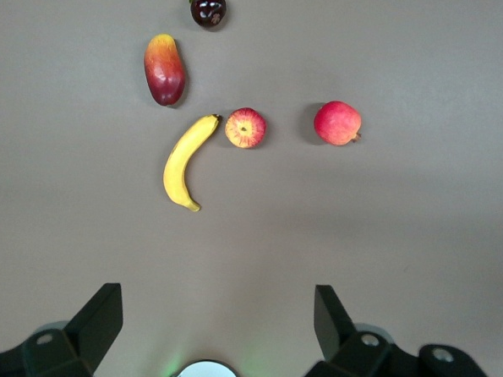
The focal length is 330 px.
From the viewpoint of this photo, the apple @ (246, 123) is 56.4 cm away.
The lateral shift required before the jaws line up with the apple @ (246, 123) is 2.3 cm to the right.
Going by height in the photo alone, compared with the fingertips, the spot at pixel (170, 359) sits lower.
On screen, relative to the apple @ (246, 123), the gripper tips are lower.
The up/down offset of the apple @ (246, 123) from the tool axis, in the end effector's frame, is 11.9 cm up.
